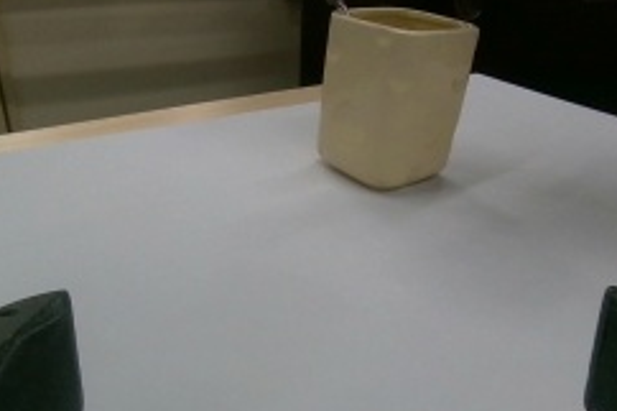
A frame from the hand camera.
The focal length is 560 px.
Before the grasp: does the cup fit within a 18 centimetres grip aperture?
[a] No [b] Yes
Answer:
b
